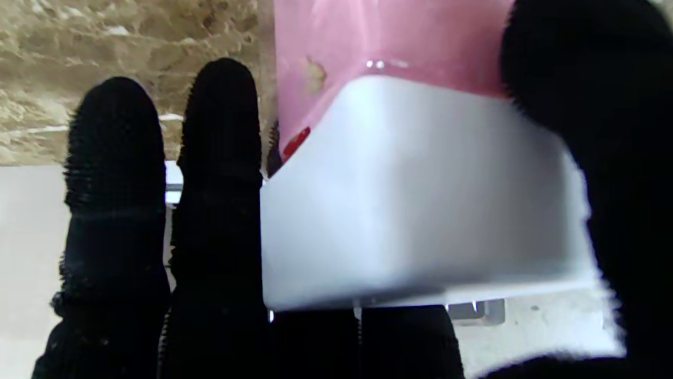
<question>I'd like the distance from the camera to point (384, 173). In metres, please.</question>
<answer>The camera is 0.060 m from point (384, 173).</answer>
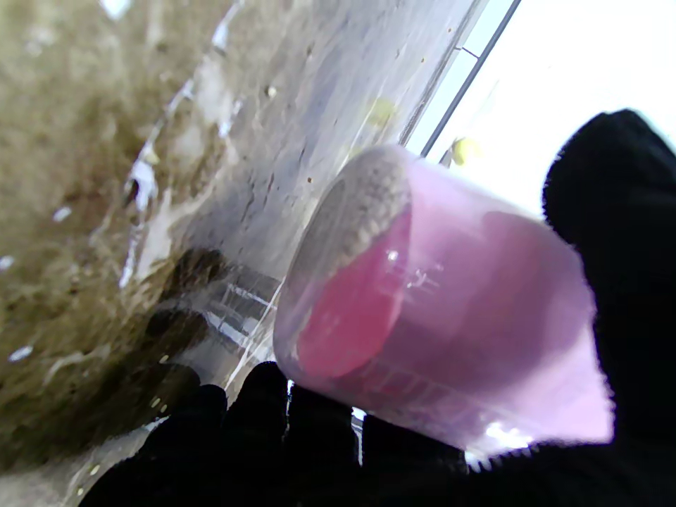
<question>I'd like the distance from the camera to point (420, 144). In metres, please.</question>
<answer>The camera is 0.488 m from point (420, 144).</answer>
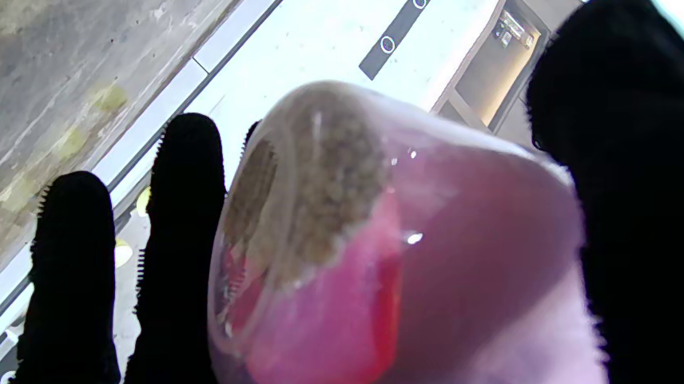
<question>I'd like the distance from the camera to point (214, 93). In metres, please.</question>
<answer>The camera is 0.595 m from point (214, 93).</answer>
